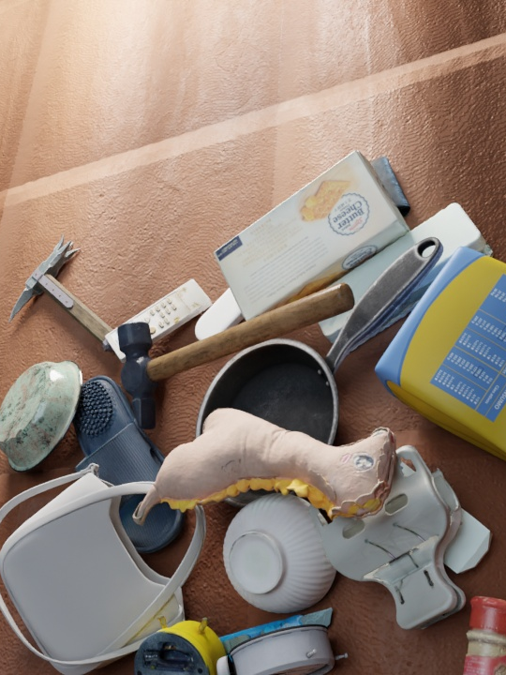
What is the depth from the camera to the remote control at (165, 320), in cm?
109.0
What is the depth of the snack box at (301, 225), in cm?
98.5
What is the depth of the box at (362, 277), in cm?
94.2
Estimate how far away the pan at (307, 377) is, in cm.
90.1
